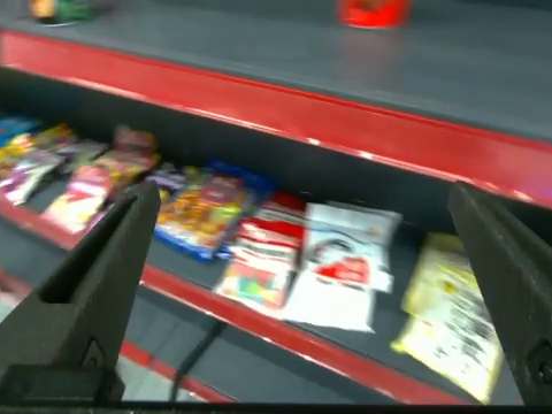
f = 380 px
Q: Tell me whether the point at (315, 48) is closer to the camera than the point at (443, 253).
Options: Yes | No
A: Yes
Q: How do the point at (450, 384) and the point at (545, 46) compare, which is closer to the camera?
Options: the point at (545, 46) | the point at (450, 384)
A: the point at (545, 46)
Q: What distance separates the point at (274, 222) from the camera?
Options: 20 inches | 29 inches | 42 inches
A: 29 inches
